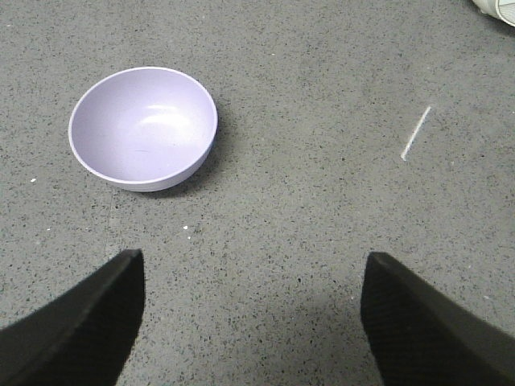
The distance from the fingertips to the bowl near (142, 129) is 33.1cm.
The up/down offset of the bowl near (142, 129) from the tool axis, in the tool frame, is 2.9cm down.
